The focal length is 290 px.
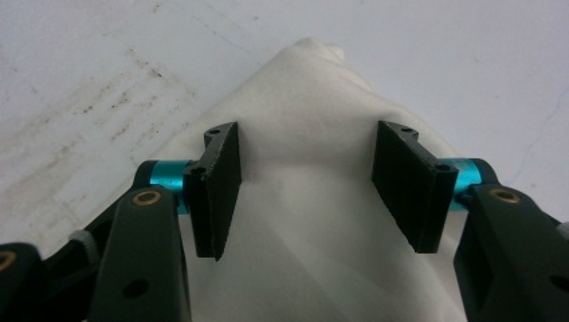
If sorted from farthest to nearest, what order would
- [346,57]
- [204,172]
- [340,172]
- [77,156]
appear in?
[346,57], [77,156], [340,172], [204,172]

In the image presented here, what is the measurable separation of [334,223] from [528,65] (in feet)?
0.470

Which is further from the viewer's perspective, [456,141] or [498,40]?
[498,40]

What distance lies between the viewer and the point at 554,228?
0.061 m

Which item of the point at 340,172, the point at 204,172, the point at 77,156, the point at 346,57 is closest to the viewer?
the point at 204,172

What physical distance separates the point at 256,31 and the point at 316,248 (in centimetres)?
11.8

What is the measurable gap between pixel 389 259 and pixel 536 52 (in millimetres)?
149

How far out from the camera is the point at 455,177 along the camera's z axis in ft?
0.237

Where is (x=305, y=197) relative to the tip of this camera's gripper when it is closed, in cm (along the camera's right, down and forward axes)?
(-0.1, 0.8, -0.1)

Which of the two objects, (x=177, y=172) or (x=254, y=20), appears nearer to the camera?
(x=177, y=172)

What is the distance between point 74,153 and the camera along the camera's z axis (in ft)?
0.430

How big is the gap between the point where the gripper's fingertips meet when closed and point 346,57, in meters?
0.078

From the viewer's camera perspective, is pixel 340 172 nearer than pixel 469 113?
Yes

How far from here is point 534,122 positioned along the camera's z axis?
14.3 centimetres

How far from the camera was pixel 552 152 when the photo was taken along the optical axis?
13.8cm

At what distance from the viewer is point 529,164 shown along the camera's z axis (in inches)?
5.33

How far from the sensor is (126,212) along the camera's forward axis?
6.5 cm

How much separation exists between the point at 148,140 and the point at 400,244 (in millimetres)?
116

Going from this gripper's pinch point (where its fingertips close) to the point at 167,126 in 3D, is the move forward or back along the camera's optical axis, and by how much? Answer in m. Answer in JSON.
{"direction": "forward", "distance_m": 0.025}

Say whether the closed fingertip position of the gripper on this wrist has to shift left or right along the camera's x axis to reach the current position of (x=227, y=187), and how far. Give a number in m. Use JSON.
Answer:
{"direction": "left", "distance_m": 0.027}

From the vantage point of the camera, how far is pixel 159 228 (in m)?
0.061

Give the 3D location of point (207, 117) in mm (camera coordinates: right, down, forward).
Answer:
(-32, -18, 123)

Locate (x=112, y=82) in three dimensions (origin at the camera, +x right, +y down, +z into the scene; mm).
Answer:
(-86, -39, 145)

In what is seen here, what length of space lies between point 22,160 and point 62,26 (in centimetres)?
7.8

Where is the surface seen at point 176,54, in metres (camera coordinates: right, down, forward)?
(-0.056, -0.056, 0.152)

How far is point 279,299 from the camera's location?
101 mm
